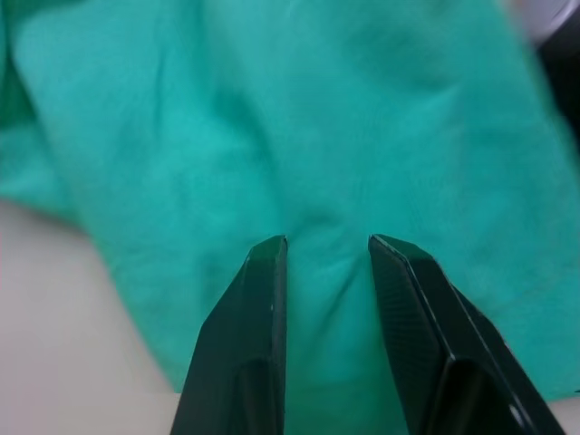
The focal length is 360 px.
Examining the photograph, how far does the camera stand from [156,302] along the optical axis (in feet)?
0.325

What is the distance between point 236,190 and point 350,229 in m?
0.034

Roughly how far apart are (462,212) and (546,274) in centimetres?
3.1

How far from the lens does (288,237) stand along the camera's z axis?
9.9 cm

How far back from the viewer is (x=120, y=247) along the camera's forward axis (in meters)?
0.102

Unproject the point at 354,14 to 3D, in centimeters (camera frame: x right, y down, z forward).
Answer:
(1.9, -5.9, 10.4)

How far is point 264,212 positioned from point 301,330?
0.034m

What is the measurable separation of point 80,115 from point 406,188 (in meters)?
0.100

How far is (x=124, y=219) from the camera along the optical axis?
103 mm

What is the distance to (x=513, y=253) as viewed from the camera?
10.5cm

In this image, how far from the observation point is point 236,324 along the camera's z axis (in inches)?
2.53

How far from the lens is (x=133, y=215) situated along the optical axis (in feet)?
0.337

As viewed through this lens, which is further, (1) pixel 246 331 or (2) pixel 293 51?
(2) pixel 293 51

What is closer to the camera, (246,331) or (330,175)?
(246,331)

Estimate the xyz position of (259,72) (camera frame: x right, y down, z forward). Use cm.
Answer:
(-0.9, -4.3, 10.6)

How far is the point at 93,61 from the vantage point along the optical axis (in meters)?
0.112

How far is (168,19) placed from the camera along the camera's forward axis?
11.3cm

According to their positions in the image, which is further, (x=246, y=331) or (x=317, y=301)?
(x=317, y=301)

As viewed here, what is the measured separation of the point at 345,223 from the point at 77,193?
78 mm

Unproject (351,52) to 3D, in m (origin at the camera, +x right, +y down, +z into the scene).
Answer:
(0.018, -0.050, 0.107)

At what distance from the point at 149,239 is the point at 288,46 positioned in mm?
69
